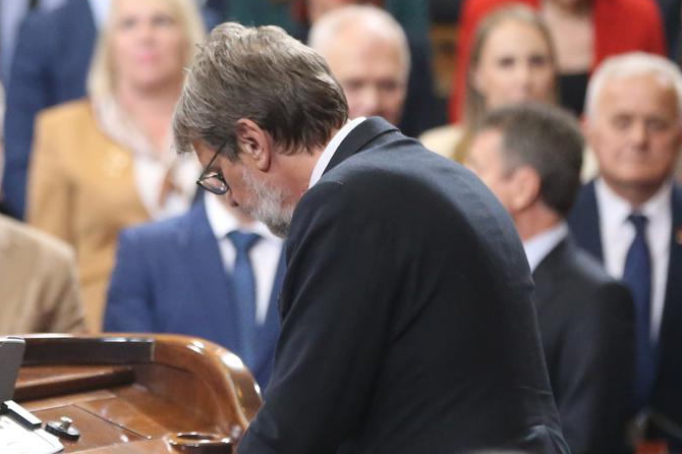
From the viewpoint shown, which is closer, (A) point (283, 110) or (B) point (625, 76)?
(A) point (283, 110)

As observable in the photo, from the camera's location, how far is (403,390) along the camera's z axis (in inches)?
235

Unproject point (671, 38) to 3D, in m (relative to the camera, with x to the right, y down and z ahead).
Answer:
(0.96, -0.55, 13.11)

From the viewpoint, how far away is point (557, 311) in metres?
8.68

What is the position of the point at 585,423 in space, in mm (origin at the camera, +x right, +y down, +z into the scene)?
(463, 373, 8534)

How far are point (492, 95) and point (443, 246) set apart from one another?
510cm

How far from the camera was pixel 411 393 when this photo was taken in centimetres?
596

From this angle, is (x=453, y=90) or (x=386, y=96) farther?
(x=453, y=90)

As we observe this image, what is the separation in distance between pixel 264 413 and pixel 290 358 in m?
0.08

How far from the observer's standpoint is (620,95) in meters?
10.4

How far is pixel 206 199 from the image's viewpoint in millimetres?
9615

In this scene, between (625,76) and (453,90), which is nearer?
(625,76)

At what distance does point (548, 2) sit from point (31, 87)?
4.63 ft

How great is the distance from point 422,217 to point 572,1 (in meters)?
6.26

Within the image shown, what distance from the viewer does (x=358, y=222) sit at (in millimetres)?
5869

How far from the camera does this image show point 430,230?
233 inches

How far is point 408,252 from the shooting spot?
5.91 m

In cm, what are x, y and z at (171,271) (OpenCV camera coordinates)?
(-35, 9, 938)

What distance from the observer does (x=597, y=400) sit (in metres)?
8.56

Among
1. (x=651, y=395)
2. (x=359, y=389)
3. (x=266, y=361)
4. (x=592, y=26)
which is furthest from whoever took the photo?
(x=592, y=26)

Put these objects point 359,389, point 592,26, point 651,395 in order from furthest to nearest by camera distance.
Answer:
1. point 592,26
2. point 651,395
3. point 359,389

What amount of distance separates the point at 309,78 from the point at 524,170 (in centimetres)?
289

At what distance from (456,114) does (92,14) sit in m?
1.03
